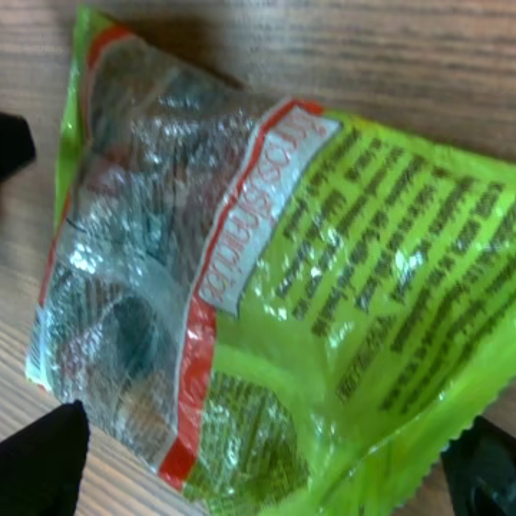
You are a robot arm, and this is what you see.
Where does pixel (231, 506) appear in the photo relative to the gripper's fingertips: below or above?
below
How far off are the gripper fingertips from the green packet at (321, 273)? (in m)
0.034m
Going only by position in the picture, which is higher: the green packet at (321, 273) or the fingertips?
the green packet at (321, 273)
